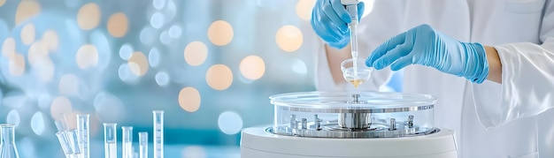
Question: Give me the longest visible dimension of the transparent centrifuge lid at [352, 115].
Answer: 0.24 metres

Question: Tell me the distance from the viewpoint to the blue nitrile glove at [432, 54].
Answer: 1.62 metres

